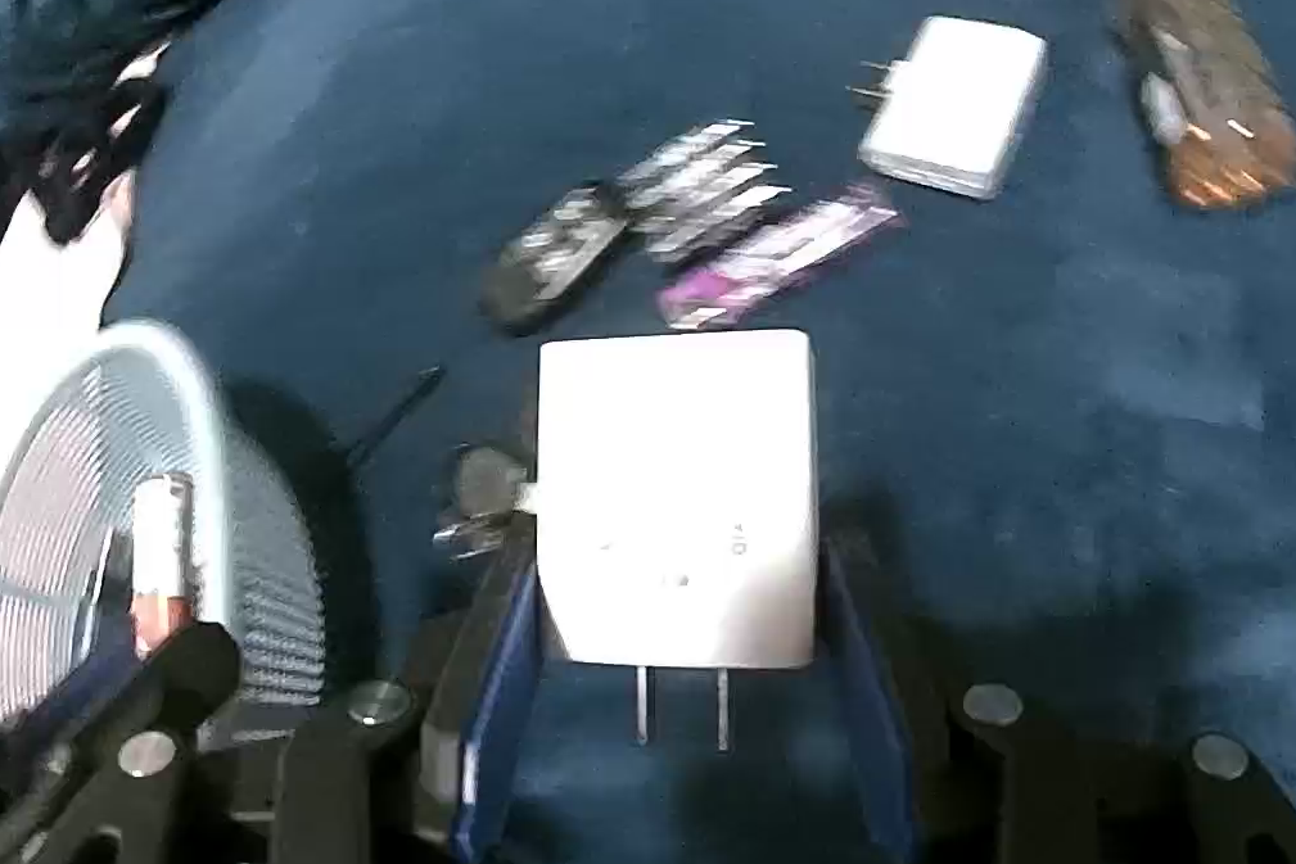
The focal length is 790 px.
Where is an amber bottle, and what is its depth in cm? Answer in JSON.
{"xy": [1208, 76], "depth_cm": 17.5}
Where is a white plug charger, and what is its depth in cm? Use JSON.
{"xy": [677, 493], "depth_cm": 10.5}
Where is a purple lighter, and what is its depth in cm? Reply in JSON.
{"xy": [784, 256], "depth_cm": 24.4}
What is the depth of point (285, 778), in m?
0.064
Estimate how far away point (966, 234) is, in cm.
22.9
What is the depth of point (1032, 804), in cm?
6.0
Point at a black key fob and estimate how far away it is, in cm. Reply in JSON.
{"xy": [552, 256], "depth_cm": 27.6}
